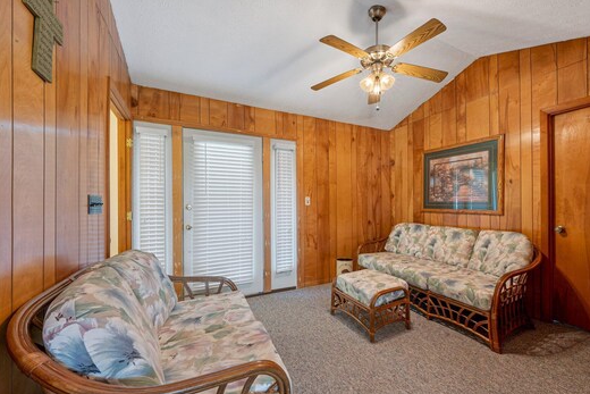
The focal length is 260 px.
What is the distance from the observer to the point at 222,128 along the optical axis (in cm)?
330

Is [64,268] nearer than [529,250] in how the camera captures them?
Yes

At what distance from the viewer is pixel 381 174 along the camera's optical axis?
14.0 ft

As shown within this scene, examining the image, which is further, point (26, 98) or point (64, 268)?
point (64, 268)

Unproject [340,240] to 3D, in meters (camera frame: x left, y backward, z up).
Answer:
(-0.74, -3.94, -0.67)

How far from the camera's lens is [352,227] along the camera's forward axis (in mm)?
4025

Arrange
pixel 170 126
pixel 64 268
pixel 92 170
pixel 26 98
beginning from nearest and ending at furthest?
1. pixel 26 98
2. pixel 64 268
3. pixel 92 170
4. pixel 170 126

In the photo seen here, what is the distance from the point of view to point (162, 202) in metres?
3.07

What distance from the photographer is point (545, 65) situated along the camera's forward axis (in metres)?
2.36

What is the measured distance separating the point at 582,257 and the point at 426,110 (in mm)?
2490

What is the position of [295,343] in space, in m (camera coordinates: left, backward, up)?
(-0.02, -2.22, -1.26)

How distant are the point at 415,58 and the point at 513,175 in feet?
5.45

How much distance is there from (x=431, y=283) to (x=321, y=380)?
145 cm

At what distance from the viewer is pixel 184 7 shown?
2172mm

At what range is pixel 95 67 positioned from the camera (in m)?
1.76

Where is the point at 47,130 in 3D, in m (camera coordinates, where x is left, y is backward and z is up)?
(0.96, -1.15, 0.26)

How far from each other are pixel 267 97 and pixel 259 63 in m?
0.56

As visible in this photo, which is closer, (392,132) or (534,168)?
(534,168)

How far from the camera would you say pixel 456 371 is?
1691 millimetres

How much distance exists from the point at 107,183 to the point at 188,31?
1459mm

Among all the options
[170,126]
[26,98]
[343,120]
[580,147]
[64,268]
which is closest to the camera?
[26,98]

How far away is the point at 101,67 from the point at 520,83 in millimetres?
3736

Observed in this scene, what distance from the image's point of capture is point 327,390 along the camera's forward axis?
1.64 meters
